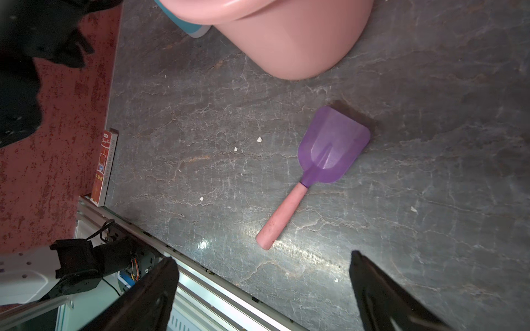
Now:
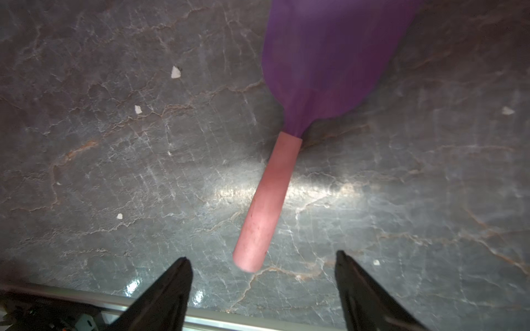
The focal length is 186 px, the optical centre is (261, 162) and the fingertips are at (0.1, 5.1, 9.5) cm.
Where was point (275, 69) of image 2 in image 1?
[304, 152]
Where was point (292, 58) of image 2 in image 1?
[312, 151]
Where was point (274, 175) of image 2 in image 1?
[290, 201]
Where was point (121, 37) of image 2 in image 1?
[242, 118]
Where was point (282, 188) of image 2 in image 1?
[292, 209]
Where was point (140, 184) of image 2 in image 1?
[220, 185]
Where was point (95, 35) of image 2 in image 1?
[231, 114]
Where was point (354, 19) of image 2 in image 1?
[341, 144]
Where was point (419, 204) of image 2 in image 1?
[365, 248]
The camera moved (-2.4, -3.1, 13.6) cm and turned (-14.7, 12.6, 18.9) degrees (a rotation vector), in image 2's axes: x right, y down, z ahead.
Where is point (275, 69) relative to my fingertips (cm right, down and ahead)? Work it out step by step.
In image 1: (304, 152)
Lens distortion: small, but non-square pixels can throw off triangulation
Depth by eye: about 12.1 cm
Right of the camera: about 0.9 cm
Down from the camera: about -5.6 cm
From the fingertips = (right, down, depth) - fingertips = (0.9, -5.6, 12.1) - (0.1, 5.1, 9.5) = (0.8, -10.7, 2.6) cm
Between the fingers? no
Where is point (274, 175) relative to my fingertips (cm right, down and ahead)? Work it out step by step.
In image 1: (290, 201)
Lens distortion: small, but non-square pixels can throw off triangulation
Depth by eye: about 13.1 cm
Right of the camera = (x - centre x) * depth / focal length = (274 - 261) * 13.1 / 186 = 0.9 cm
Down from the camera = (y - centre y) * depth / focal length = (175 - 162) * 13.1 / 186 = 0.9 cm
From the fingertips = (right, down, depth) - fingertips = (0.9, 0.9, 13.1) - (0.1, 5.1, 9.5) = (0.8, -4.2, 3.6) cm
Between the fingers? no
